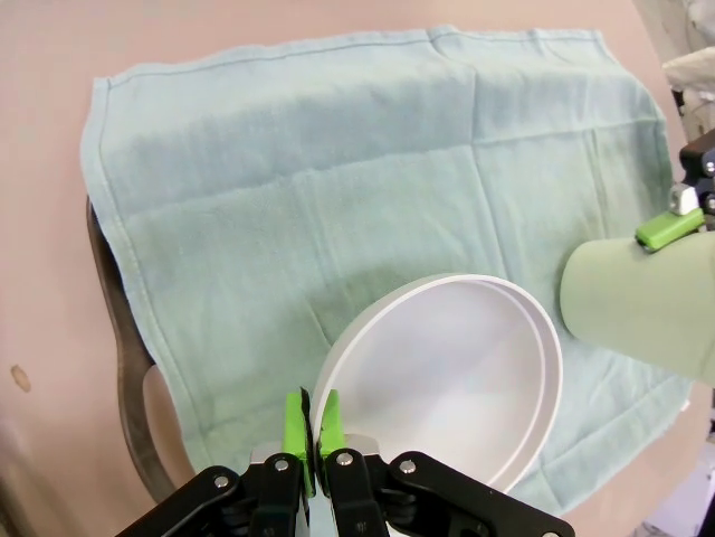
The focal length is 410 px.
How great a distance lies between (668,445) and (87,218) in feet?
1.742

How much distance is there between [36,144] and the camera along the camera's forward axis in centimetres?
16.7

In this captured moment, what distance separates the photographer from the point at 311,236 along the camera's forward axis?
199 mm

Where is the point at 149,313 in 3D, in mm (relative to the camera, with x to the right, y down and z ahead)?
(-91, 17, 170)

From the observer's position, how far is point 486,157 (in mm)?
222

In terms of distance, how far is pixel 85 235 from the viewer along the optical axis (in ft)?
0.581

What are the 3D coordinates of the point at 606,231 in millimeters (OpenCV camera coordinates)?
(185, -33, 250)

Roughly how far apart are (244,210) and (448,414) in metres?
0.134

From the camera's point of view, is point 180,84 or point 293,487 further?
point 180,84

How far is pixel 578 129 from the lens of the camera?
23.8 cm

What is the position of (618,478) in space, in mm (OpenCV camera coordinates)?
(249, 185, 283)

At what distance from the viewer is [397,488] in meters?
0.095

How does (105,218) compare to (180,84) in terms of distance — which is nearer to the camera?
(105,218)

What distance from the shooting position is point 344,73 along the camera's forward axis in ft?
0.659

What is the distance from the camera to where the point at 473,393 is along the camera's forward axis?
0.172m

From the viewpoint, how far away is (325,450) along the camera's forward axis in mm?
109

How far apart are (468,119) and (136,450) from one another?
239 millimetres

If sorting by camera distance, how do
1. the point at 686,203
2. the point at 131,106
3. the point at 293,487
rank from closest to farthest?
the point at 293,487 < the point at 686,203 < the point at 131,106

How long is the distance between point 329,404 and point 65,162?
0.182 meters

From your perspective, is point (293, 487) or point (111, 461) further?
point (111, 461)

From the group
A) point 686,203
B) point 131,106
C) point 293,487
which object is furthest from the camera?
point 131,106

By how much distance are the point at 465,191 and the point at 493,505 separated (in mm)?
174
